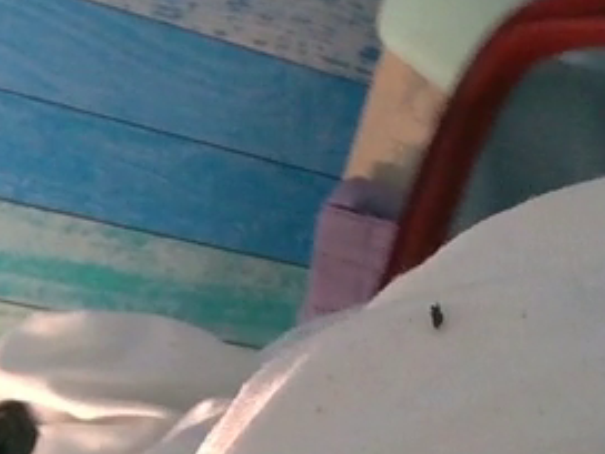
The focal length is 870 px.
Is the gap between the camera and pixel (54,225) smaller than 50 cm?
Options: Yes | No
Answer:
No
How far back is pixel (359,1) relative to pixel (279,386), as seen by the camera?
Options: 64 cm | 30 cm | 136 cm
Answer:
64 cm
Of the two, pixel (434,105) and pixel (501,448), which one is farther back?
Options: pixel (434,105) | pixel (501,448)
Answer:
pixel (434,105)
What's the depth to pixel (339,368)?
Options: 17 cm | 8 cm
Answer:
8 cm
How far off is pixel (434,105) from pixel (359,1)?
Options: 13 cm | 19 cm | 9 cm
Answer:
19 cm
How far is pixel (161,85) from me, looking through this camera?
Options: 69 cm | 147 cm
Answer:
69 cm
